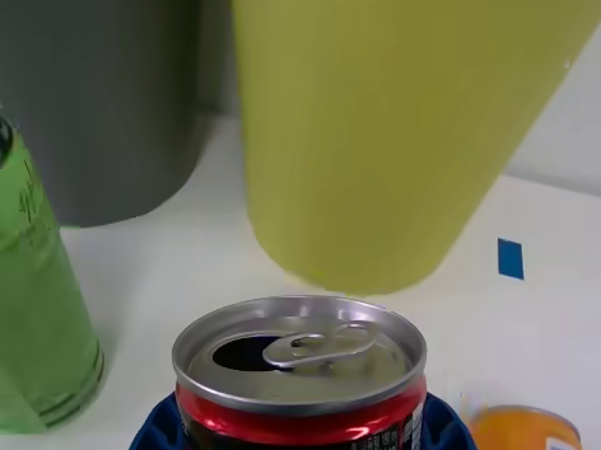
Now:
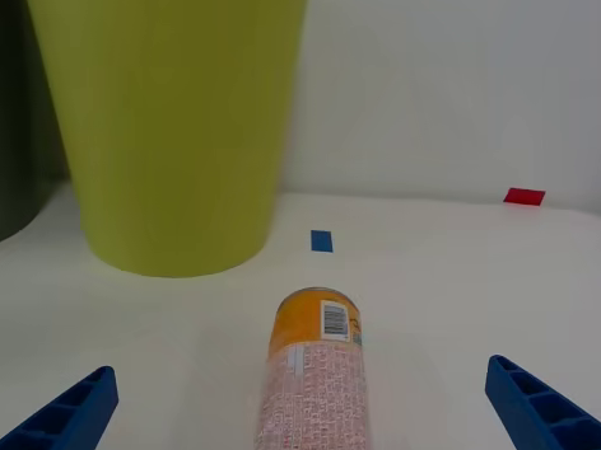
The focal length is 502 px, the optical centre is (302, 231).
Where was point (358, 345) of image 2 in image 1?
out of view
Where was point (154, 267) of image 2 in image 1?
[326, 280]
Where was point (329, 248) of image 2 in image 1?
[519, 271]
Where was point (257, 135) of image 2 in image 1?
[491, 168]
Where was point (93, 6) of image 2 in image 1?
[335, 12]
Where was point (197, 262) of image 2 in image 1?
[375, 283]
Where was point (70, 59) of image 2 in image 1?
[282, 60]
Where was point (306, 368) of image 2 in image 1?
out of view
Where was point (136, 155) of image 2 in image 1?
[339, 181]
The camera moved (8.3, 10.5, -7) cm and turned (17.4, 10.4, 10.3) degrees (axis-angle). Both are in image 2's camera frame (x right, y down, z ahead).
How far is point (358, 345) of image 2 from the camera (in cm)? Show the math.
In image 1: out of view, so can't triangulate
Estimated depth: about 25.7 cm
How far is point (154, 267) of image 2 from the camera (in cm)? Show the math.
In image 1: (326, 280)
Lens distortion: small
Without the rotation = (326, 280) rotated by (-17.4, -10.4, -10.3) degrees = (256, 447)
Disparity in y = 447 - 267 = 180 px
Pixels from centre = 447 - 231 = 216 px
Depth = (focal length * move down - pixels from centre * move ahead) / disparity = (502 * 10.5 - 216 * (-7)) / 180 = (5271 - (-1512)) / 180 = 6783 / 180 = 37.7 cm
